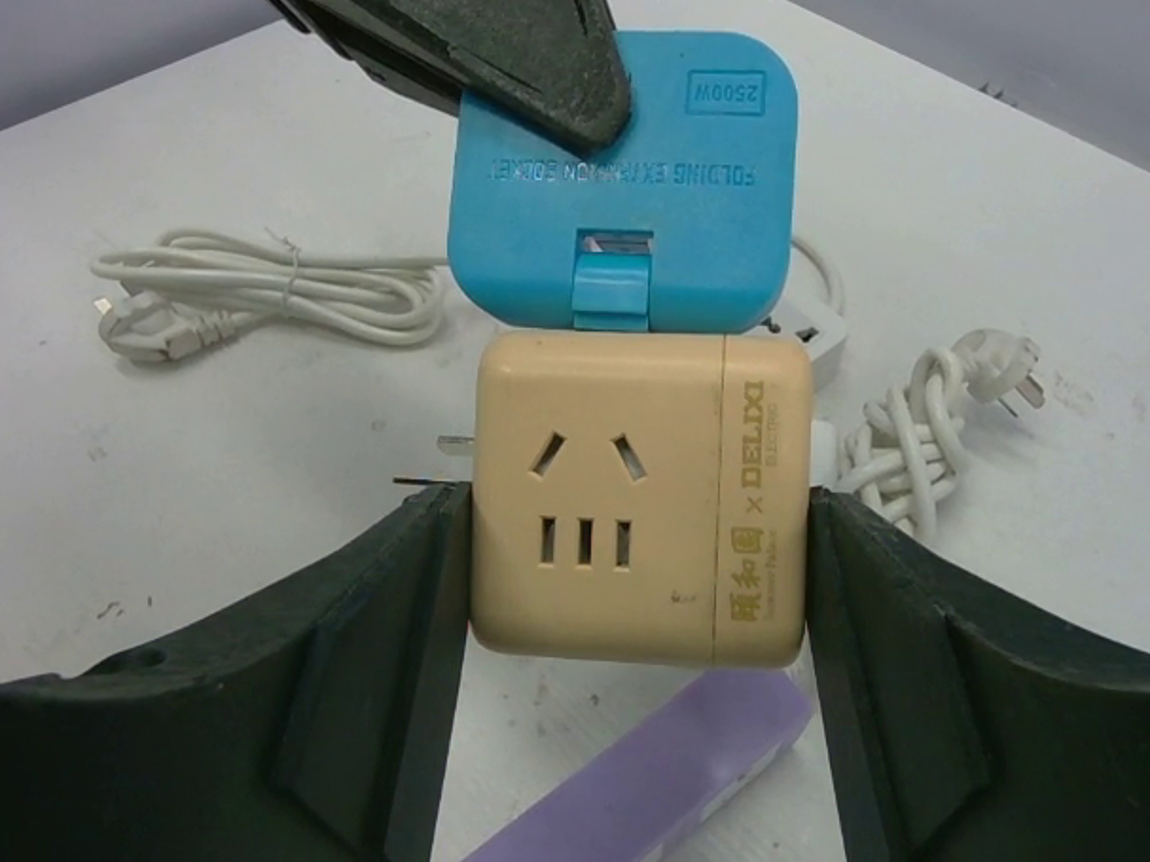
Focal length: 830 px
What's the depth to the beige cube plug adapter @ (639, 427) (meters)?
about 0.134m

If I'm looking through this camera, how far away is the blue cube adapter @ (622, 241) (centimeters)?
about 15.6cm

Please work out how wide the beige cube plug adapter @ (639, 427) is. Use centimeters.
about 5.4cm

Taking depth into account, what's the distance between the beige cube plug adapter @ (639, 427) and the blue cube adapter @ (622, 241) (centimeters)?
about 4.1cm

